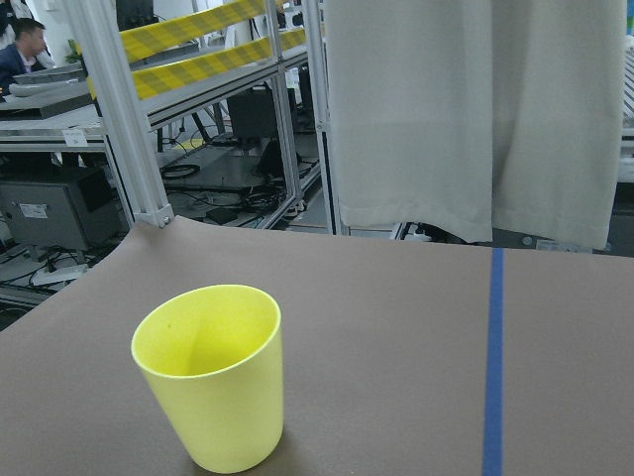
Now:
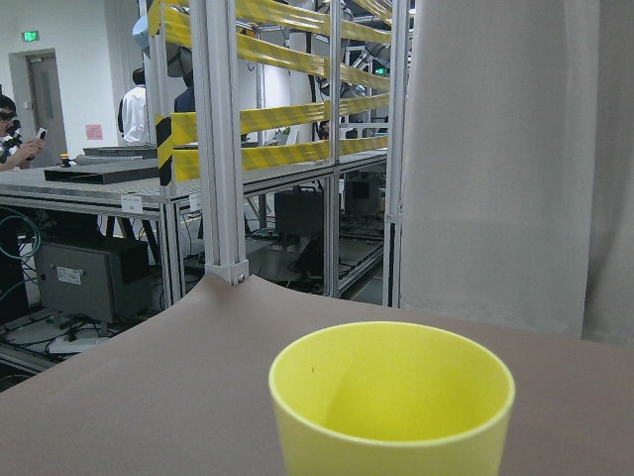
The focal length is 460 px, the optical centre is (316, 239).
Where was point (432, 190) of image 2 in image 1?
[354, 97]
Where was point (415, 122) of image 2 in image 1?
[330, 30]
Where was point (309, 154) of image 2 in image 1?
[249, 55]
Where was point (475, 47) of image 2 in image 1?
out of view
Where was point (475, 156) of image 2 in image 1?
[389, 59]
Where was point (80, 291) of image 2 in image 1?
[48, 224]
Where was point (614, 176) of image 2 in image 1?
[513, 67]
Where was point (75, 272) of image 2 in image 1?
[39, 207]
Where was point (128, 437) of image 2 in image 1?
[83, 363]
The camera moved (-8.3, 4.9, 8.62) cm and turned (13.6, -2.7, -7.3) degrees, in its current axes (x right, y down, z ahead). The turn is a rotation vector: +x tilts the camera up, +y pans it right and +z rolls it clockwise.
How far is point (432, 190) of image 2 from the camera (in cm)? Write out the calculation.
In image 1: (354, 97)
Lens distortion: small
Corrected for the turn = (354, 97) rotated by (-13.6, 2.7, 7.3) degrees = (384, 217)
Disparity in x = 384 - 432 = -48 px
Pixels from centre = 384 - 316 = 68 px
Depth = (focal length × move right - pixels from centre × move ahead) / disparity = (460 × (-8.3) - 68 × 8.62) / (-48) = (-3818 - 586.16) / (-48) = -4404.16 / (-48) = 91.8 cm
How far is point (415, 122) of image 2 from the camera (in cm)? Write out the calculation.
In image 1: (330, 30)
Lens distortion: small
Corrected for the turn = (330, 30) rotated by (-13.6, 2.7, 7.3) degrees = (368, 155)
Disparity in x = 368 - 415 = -47 px
Pixels from centre = 368 - 316 = 52 px
Depth = (focal length × move right - pixels from centre × move ahead) / disparity = (460 × (-8.3) - 52 × 8.62) / (-47) = (-3818 - 448.24) / (-47) = -4266.24 / (-47) = 90.8 cm
